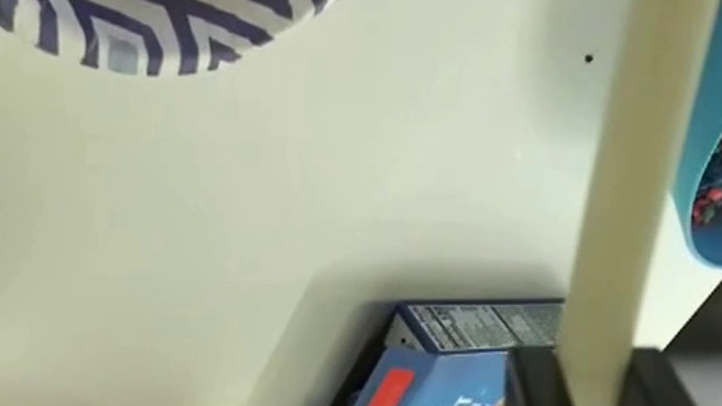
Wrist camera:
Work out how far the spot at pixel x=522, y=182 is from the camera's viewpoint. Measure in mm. Roughly 501 mm from the viewpoint.
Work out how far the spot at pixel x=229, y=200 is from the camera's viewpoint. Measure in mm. Roughly 411 mm from the viewpoint.
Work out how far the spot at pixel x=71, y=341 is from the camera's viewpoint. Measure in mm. Roughly 415 mm from the viewpoint.
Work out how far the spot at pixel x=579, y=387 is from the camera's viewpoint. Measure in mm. Roughly 159 mm from the viewpoint.
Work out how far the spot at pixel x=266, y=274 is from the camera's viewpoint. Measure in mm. Roughly 449 mm from the viewpoint.
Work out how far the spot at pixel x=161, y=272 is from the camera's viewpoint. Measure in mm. Roughly 418 mm from the viewpoint.
